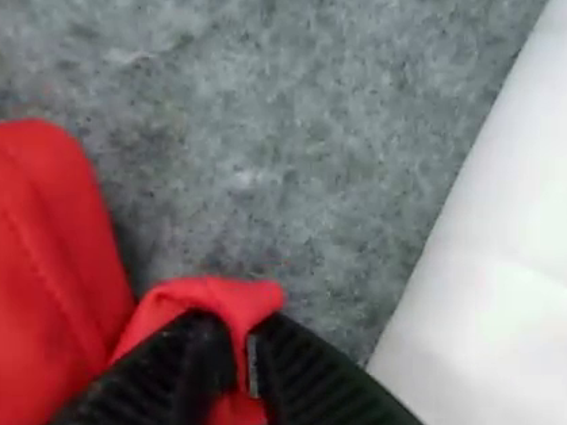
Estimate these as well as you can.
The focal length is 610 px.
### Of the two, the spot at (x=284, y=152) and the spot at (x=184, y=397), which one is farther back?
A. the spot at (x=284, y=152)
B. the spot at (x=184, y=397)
A

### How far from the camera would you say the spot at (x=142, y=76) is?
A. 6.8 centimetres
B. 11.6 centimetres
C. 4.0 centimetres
B

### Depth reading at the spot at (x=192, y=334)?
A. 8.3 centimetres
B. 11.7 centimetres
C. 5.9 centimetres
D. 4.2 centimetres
B

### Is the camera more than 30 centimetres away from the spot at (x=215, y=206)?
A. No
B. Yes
A

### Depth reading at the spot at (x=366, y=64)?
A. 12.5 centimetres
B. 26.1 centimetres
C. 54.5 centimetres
A

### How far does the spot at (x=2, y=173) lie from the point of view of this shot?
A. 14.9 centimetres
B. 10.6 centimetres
B

